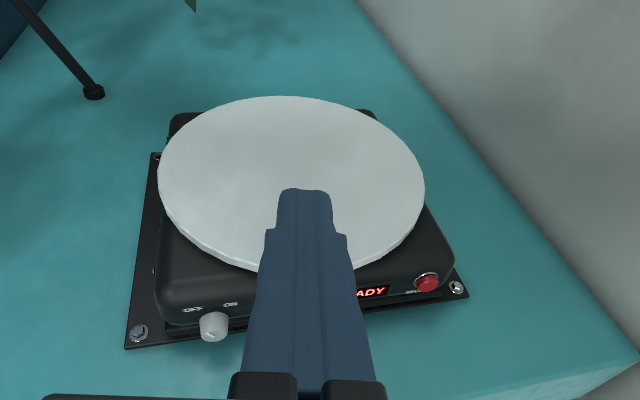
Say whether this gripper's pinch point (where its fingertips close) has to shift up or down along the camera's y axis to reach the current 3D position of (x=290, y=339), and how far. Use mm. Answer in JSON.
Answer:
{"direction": "down", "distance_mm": 28}

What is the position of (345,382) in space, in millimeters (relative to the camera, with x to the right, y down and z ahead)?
(5, 35, 74)

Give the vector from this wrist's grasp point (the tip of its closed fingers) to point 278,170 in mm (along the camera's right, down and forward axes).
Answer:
(-39, -36, 258)

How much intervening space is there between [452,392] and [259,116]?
38.2 cm

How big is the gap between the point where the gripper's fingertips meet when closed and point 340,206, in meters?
0.230

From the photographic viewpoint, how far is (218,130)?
1.532 feet

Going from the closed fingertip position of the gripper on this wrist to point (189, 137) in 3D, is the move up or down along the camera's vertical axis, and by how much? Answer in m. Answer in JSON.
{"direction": "up", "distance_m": 0.077}

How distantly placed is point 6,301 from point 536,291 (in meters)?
0.583

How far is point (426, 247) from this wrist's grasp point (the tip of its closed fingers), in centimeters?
25.4

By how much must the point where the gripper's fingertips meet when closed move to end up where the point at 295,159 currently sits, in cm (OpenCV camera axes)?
(-2.1, -5.0, 27.5)

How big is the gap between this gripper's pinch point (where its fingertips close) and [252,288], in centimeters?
19.8

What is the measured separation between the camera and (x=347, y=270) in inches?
4.35

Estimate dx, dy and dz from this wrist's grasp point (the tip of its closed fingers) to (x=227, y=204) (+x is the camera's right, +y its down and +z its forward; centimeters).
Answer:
(-8.5, 0.2, 21.2)

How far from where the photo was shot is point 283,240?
0.122 metres

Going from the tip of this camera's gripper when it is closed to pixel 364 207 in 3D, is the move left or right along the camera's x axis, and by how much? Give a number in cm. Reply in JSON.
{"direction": "right", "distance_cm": 5.3}

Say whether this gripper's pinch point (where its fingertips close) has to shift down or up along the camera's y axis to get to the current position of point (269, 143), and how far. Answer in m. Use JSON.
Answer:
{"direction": "up", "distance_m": 0.071}

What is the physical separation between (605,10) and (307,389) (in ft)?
1.786

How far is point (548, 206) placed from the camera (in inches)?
20.86

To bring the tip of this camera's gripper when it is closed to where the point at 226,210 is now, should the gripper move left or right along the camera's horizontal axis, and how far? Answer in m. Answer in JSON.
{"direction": "left", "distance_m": 0.084}

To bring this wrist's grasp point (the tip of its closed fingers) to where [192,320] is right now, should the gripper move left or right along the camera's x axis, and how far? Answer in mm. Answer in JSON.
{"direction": "left", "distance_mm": 110}
